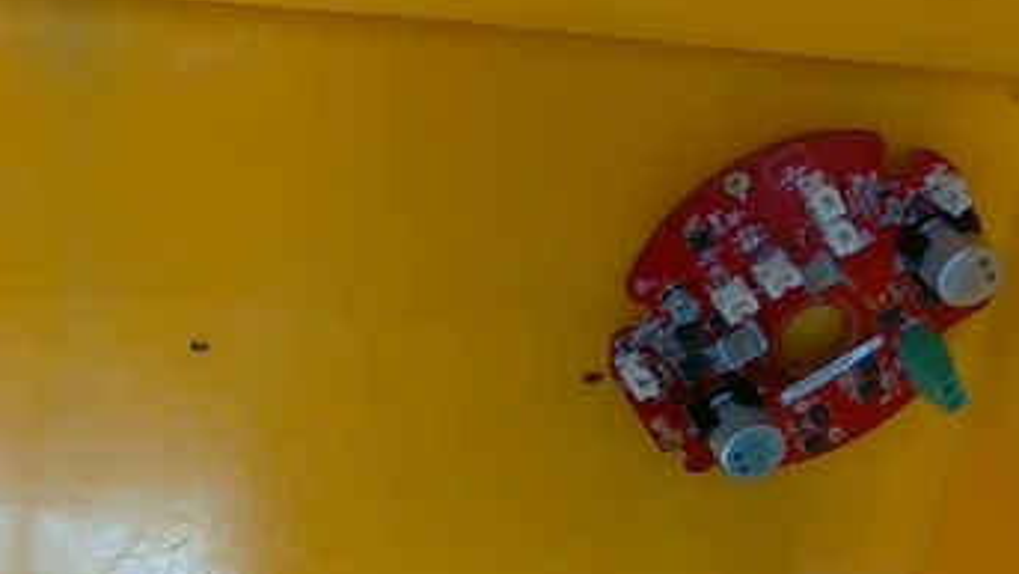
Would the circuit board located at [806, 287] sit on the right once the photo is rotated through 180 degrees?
no
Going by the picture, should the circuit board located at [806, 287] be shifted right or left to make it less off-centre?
left
